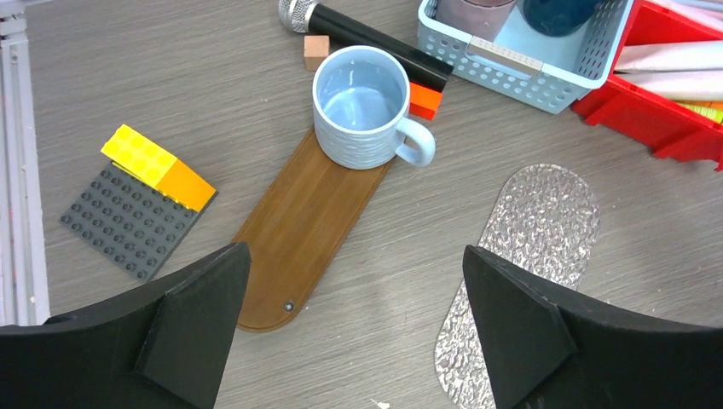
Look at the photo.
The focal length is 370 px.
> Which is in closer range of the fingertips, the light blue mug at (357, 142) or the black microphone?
The light blue mug is the closer one.
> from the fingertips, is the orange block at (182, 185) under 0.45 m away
yes
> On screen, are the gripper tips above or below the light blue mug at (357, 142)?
In the picture, the gripper tips are below the light blue mug at (357, 142).
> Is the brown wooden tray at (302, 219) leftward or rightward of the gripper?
Going by the photo, left.
